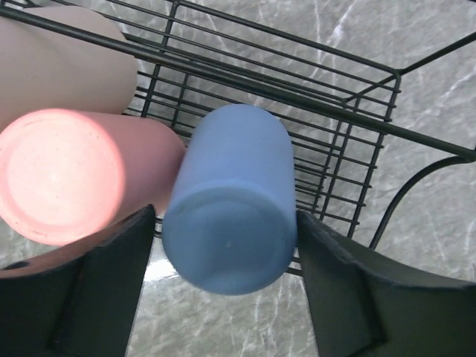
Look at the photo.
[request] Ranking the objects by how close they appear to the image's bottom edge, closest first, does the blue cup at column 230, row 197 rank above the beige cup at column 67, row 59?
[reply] Yes
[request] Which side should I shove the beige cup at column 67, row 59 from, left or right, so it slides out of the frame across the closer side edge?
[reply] Right
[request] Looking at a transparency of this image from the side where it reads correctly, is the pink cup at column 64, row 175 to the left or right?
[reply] Left
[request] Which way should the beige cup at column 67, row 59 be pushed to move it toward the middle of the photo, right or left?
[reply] Right
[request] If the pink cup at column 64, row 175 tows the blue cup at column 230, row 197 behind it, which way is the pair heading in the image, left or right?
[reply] Left
